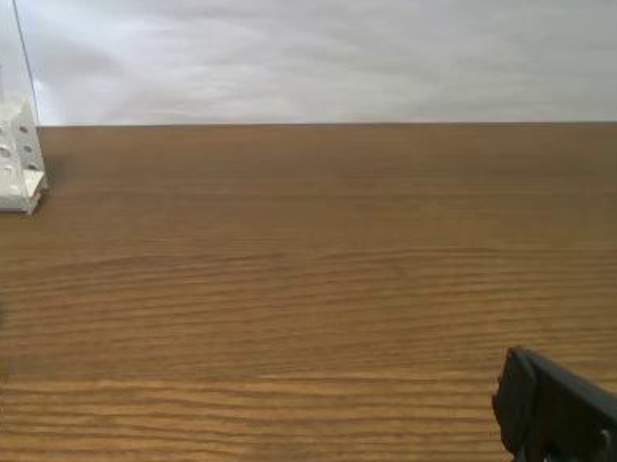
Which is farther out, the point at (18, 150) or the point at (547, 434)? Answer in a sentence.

Ranking the point at (18, 150) and the point at (547, 434) by depth, the farther comes out as the point at (18, 150).

